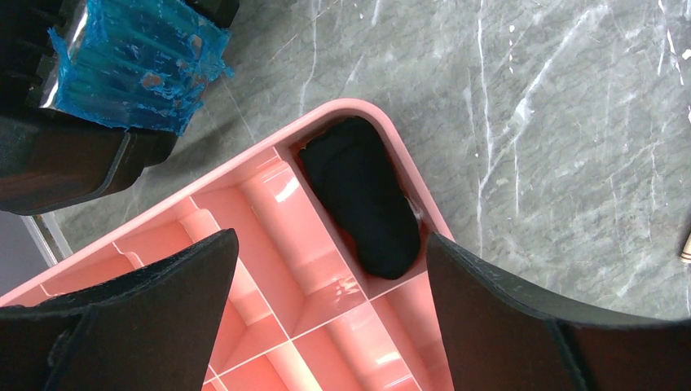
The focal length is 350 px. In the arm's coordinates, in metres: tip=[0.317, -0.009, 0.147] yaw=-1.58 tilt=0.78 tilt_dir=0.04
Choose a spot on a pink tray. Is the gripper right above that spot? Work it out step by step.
Pink tray: pixel (305, 340)
Spot straight below the gripper: (342, 211)
Offset right in the image ≈ -0.026 m
Offset up in the image ≈ -0.097 m
Image right, in the arm's axes = (cos(yaw), sin(yaw)) = (cos(-1.58), sin(-1.58)) = (-0.009, -1.000)
Image up, in the arm's axes = (-sin(yaw), cos(yaw)) = (1.000, -0.009)
Move = offset right * image right + offset up * image up = -0.026 * (-0.009, -1.000) + (-0.097) * (1.000, -0.009) = (-0.097, 0.027) m
Target = tip + move = (0.317, -0.009) + (-0.097, 0.027) = (0.220, 0.018) m
Distance to move = sqrt((-0.097)^2 + 0.027^2) = 0.101 m
Lined up (within 0.02 m)? 0.101 >= 0.02, so no
